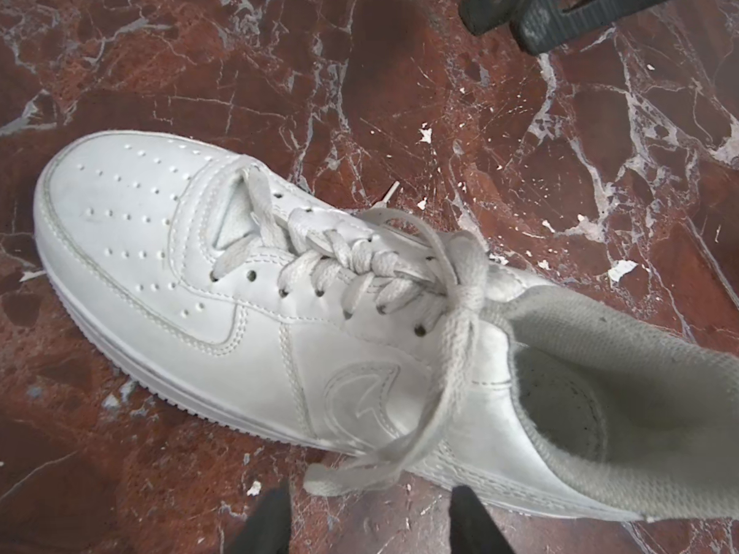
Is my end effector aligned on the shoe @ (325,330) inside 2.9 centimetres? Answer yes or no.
Yes.
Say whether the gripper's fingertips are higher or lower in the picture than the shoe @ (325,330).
Lower.
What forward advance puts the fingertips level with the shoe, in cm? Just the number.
6.3
